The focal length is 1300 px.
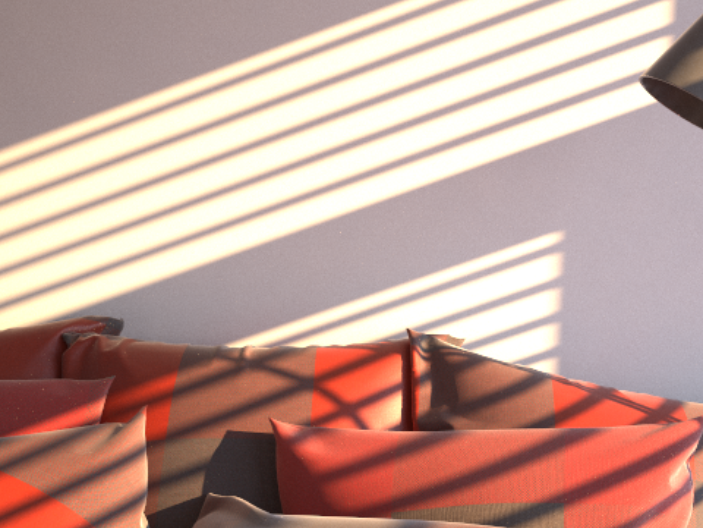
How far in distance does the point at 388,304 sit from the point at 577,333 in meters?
0.39

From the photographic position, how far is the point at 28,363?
2497 mm

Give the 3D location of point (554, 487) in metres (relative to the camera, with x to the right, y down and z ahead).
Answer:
(0.32, 0.35, 2.01)

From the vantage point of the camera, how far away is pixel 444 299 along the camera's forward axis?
262cm

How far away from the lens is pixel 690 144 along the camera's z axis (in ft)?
8.31

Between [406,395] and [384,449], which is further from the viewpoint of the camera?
[406,395]

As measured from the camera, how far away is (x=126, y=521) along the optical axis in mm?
2112

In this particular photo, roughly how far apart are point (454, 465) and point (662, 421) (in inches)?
18.5

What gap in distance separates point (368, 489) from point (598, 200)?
825 mm

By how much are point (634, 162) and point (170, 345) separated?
97cm

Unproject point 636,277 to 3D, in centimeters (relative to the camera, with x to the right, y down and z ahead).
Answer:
(57, 3, 256)

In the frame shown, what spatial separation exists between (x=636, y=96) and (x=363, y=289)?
665 mm

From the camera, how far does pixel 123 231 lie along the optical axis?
2703mm

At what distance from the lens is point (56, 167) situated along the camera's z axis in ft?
8.90

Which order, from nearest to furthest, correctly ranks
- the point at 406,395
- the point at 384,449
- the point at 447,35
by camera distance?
the point at 384,449, the point at 406,395, the point at 447,35

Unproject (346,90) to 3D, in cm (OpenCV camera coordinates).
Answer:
(-1, -35, 262)

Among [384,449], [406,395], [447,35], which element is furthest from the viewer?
[447,35]

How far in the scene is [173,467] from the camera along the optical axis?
2.28m

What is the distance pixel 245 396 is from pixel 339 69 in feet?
2.30

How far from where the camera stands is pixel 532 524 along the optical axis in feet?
6.44

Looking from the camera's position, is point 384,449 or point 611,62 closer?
point 384,449

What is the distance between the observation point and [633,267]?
8.41 feet

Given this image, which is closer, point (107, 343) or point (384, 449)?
point (384, 449)
